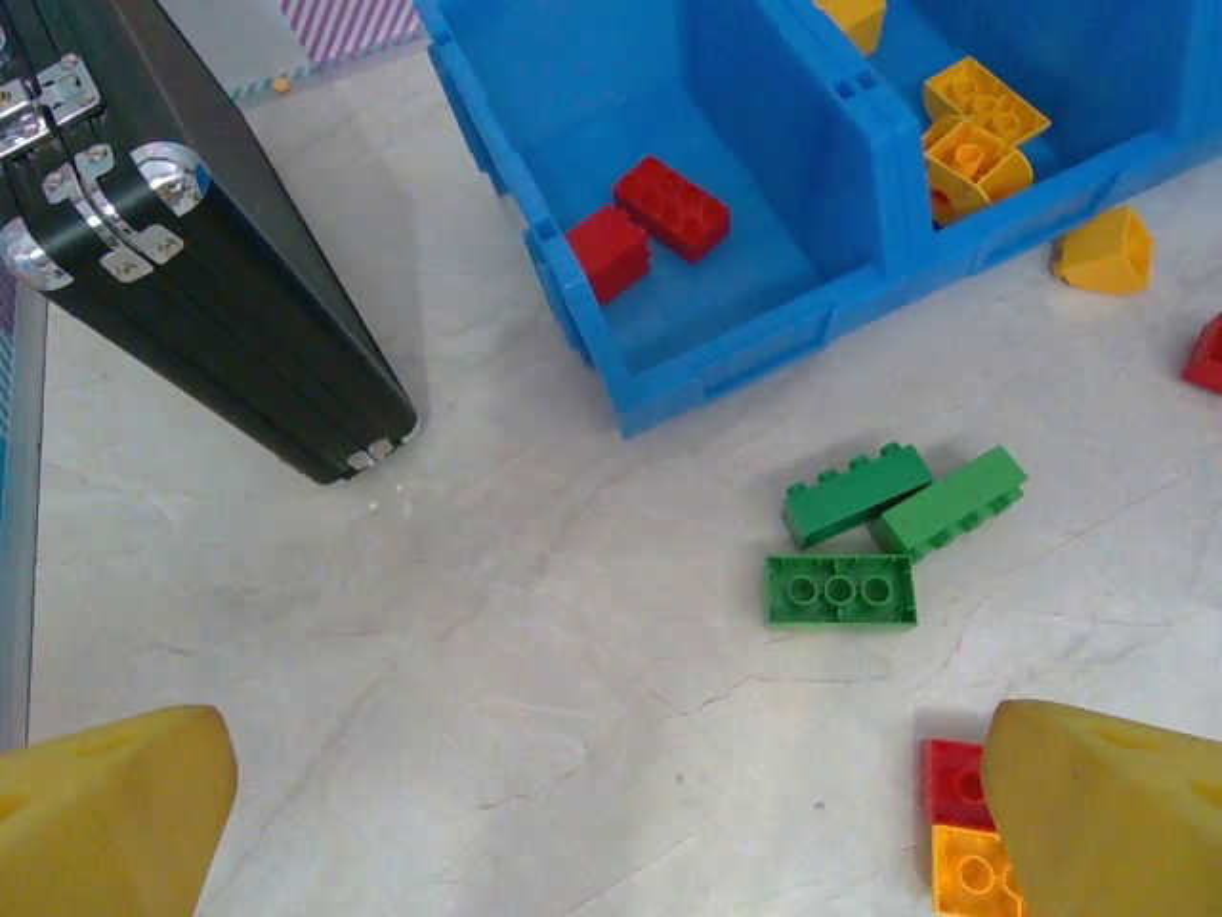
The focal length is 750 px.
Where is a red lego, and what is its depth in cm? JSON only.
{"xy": [680, 214], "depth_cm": 41.7}
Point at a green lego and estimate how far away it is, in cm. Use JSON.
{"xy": [829, 507], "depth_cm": 33.7}
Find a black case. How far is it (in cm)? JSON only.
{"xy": [149, 218], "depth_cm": 22.3}
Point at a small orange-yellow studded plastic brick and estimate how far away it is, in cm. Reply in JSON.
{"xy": [974, 877], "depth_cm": 28.7}
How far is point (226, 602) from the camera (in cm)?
39.8
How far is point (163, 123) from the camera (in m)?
0.23
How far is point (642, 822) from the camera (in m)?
0.33
